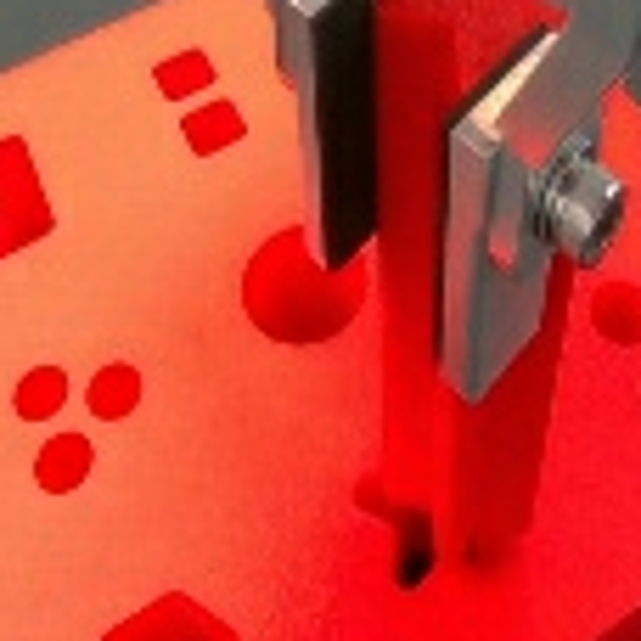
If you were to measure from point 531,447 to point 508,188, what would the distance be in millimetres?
67

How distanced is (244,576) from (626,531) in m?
0.091

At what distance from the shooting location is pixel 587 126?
11.7 cm

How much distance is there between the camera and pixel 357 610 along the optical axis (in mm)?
197

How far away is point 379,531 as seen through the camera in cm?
20.7

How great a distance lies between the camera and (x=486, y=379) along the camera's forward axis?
14.4 cm

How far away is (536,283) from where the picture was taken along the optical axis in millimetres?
143

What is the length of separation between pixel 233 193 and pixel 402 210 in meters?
0.127

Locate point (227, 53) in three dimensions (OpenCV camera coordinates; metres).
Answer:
(-0.031, -0.067, 0.310)

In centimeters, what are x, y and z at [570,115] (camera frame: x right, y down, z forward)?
(3.3, -2.0, 11.5)

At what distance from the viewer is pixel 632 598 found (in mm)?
193

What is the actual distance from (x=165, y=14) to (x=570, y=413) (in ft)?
0.608

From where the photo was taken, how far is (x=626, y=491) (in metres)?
0.208

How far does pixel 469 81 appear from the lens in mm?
129

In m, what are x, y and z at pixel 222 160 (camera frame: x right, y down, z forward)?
(-0.030, -0.037, 0.282)

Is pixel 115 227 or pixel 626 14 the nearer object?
pixel 626 14

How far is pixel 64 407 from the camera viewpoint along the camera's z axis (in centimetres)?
23.6

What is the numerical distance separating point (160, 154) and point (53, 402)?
0.073 meters

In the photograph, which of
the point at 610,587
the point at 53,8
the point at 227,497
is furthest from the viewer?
the point at 53,8

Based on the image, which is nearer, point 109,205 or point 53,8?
point 109,205

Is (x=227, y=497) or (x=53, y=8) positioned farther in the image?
(x=53, y=8)

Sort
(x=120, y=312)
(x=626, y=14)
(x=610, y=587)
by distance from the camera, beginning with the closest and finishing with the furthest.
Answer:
(x=626, y=14) → (x=610, y=587) → (x=120, y=312)

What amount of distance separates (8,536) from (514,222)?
0.147m
